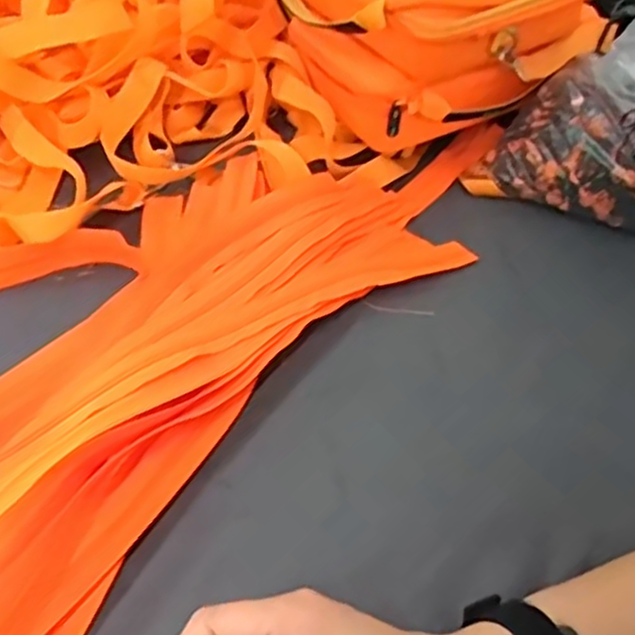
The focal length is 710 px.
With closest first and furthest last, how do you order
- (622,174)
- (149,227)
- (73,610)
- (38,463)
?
(73,610)
(38,463)
(622,174)
(149,227)

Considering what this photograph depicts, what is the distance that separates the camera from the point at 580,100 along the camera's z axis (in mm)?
564

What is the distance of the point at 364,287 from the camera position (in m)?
0.549

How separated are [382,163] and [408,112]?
0.062 metres

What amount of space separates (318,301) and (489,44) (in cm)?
24.2

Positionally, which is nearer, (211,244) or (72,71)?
(211,244)

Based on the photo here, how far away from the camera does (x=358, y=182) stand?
627mm

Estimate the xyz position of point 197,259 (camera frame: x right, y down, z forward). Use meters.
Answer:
(-0.094, -0.045, 0.575)

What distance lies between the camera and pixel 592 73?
0.557 meters

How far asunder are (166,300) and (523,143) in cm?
32.6

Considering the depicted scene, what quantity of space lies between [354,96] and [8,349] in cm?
35.3

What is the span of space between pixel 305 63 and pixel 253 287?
268 mm

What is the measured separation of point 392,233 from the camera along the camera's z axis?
1.980ft

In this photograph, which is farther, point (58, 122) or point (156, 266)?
point (58, 122)

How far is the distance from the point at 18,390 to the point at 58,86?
0.283 meters

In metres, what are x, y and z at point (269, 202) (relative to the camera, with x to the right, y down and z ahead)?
(-0.038, -0.093, 0.594)

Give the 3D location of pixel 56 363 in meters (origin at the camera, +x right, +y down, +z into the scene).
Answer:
(-0.179, 0.033, 0.503)

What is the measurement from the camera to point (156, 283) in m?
0.555

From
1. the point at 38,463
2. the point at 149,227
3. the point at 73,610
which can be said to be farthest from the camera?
the point at 149,227

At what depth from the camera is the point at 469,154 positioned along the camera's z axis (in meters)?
0.664

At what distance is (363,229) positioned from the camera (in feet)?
1.950

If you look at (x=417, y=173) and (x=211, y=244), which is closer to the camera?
(x=211, y=244)

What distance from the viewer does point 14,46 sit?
2.057 ft
